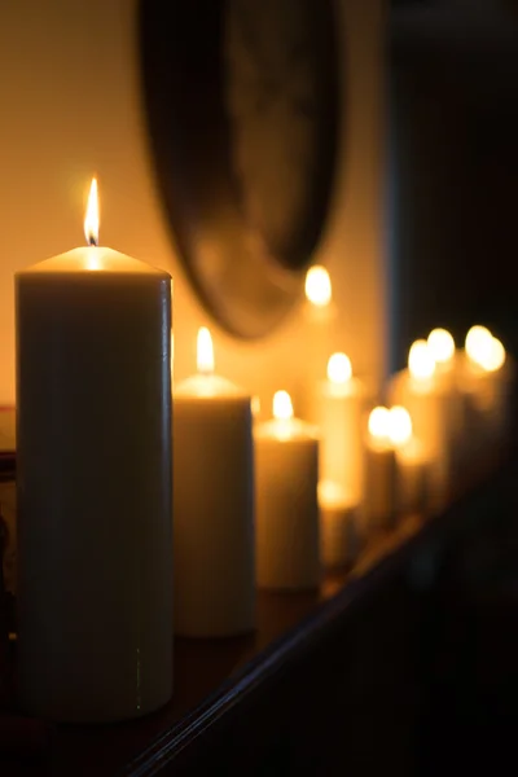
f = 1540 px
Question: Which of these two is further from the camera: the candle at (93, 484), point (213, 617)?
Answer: point (213, 617)

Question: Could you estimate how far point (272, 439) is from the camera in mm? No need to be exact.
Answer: ~949 mm

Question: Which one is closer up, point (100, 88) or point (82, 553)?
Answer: point (82, 553)

